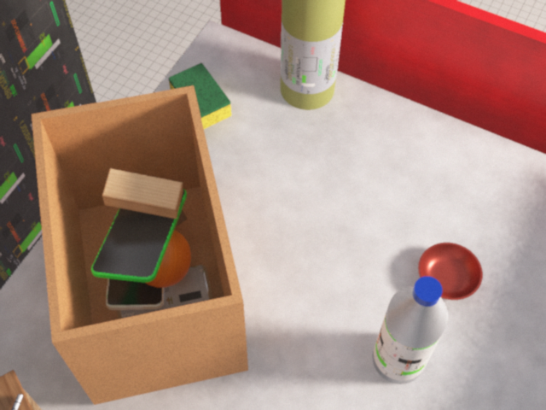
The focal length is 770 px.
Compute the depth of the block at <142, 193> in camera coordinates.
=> around 92.4 cm
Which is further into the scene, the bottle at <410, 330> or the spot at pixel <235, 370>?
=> the spot at pixel <235, 370>
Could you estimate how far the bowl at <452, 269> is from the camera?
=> around 106.7 cm
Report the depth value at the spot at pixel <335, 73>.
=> around 117.9 cm
